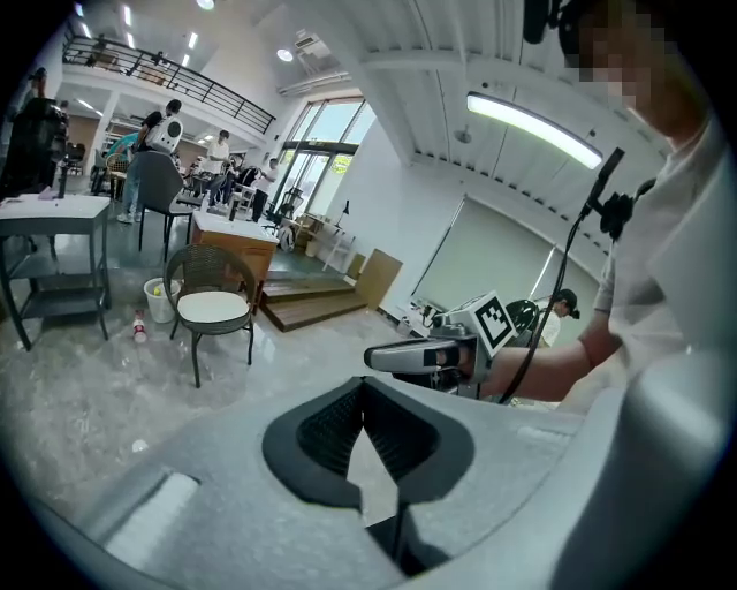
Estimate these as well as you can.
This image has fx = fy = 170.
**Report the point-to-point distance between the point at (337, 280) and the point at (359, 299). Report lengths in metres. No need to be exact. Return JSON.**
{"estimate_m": 0.5}

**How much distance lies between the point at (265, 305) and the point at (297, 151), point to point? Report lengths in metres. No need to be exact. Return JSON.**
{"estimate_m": 5.5}

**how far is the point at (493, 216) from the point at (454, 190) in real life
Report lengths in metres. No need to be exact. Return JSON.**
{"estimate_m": 0.8}

